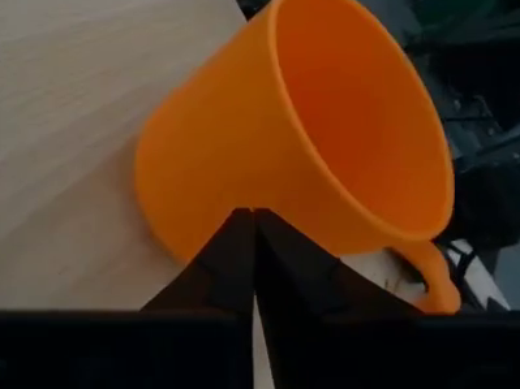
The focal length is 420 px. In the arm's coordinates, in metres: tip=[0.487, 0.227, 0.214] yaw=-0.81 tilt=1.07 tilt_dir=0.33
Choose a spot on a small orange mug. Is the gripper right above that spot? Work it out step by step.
Small orange mug: pixel (269, 152)
Spot straight below the gripper: (134, 290)
Gap right in the image: about 0.000 m
Gap up in the image: about 0.022 m
Image right, in the arm's axes = (cos(yaw), sin(yaw)) = (cos(-0.81), sin(-0.81)) = (0.689, -0.724)
Image up, in the arm's axes = (-sin(yaw), cos(yaw)) = (0.724, 0.689)
Move = gap right * image right + gap up * image up = 0.000 * (0.689, -0.724) + 0.022 * (0.724, 0.689) = (0.016, 0.015) m
Goal = tip + move = (0.487, 0.227) + (0.016, 0.015) = (0.503, 0.242) m
Distance to move = sqrt(0.016^2 + 0.015^2) = 0.022 m
Lined up (within 0.02 m)? 0.022 >= 0.02, so no
